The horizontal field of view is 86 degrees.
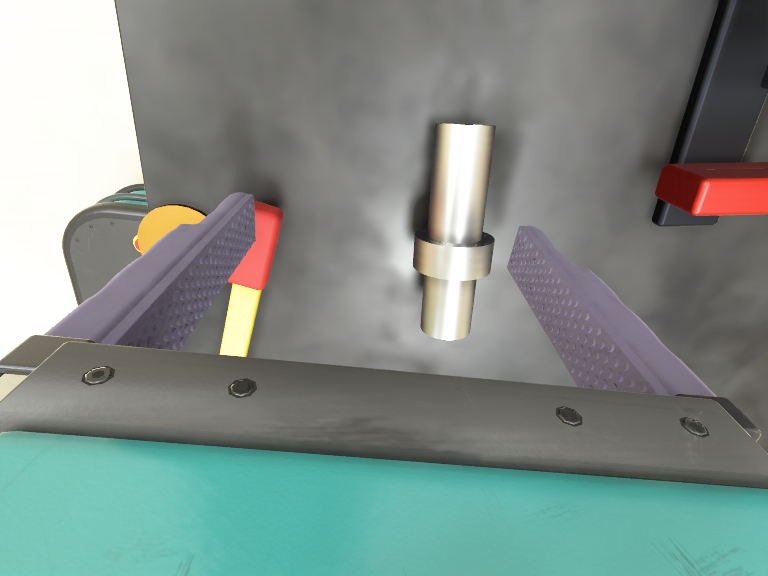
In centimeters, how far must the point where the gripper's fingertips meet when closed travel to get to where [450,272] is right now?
3.9

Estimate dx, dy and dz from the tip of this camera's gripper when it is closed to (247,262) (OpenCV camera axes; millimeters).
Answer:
(-78, 13, 27)

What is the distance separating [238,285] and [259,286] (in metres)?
0.026

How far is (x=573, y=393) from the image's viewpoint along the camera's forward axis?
0.266ft

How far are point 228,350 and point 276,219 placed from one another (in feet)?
0.370

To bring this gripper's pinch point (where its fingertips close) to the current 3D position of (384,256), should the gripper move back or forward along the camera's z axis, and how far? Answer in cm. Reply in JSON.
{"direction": "forward", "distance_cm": 5.3}

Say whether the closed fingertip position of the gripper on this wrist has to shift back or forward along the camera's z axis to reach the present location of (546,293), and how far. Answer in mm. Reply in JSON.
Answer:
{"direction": "back", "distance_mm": 39}

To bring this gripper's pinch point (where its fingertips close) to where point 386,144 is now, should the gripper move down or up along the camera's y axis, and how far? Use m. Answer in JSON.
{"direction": "up", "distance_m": 0.051}

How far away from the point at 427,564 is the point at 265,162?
0.221m

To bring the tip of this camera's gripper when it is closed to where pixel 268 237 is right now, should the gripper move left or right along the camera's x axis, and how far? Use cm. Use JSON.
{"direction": "left", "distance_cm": 6.4}

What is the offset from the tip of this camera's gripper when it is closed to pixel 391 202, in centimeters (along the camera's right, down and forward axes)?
(0.3, -2.3, 3.6)

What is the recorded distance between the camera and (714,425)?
78 mm

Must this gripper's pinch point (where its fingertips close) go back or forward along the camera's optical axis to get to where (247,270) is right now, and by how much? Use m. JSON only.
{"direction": "forward", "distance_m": 0.030}

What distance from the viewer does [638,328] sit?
0.128 m

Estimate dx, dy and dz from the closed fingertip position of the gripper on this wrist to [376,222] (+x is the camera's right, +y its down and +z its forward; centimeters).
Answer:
(-0.6, -1.2, 4.2)

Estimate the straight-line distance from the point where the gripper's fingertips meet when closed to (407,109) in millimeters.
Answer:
68

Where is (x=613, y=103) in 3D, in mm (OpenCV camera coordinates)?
(120, -97, 217)

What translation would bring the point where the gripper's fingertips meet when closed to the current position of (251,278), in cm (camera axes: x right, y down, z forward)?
(-7.8, 2.2, 3.2)

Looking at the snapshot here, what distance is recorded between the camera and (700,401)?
0.084 metres

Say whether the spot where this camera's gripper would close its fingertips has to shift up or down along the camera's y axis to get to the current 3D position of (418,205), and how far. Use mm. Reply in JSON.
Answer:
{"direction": "up", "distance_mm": 21}
